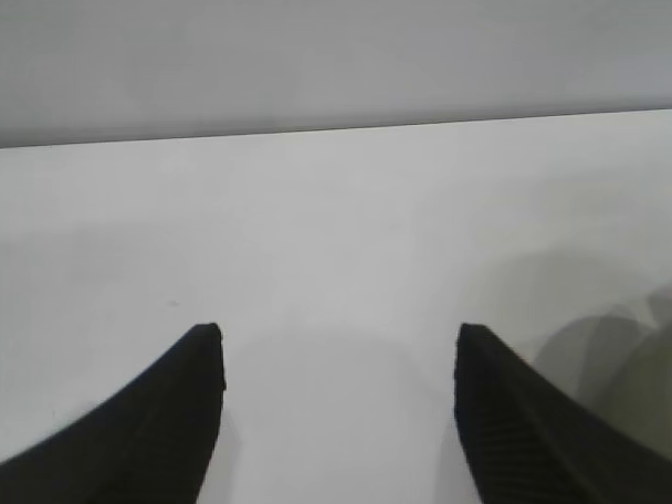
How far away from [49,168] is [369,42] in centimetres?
20.4

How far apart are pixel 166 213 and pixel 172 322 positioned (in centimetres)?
6.3

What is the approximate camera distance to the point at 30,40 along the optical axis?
0.918 ft

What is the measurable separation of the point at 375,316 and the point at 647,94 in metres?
0.407

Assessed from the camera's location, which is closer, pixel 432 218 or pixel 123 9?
pixel 123 9

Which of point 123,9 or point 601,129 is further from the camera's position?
point 601,129

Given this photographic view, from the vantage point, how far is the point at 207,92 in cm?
34.8

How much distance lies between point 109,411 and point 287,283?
0.740ft

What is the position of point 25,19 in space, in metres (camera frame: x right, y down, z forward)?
(-0.148, -0.111, 0.270)

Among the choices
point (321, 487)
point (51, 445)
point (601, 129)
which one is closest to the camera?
point (51, 445)

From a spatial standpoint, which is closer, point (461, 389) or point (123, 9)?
point (461, 389)

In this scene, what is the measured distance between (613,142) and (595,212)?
0.361 ft

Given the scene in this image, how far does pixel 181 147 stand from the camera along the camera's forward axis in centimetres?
33.1

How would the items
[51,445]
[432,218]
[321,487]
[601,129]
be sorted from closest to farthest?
1. [51,445]
2. [321,487]
3. [432,218]
4. [601,129]

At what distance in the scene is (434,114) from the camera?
45.5 cm

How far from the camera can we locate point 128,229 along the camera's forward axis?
0.288m

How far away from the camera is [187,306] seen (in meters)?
0.279

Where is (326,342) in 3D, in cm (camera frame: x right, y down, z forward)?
(-0.5, 4.8, 30.1)

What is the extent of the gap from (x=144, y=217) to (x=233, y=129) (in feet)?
0.362

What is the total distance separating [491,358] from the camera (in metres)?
0.102

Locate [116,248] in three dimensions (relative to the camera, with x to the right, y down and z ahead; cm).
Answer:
(-10.7, -0.2, 28.0)

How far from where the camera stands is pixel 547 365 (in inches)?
13.72

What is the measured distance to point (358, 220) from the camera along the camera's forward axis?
1.171ft
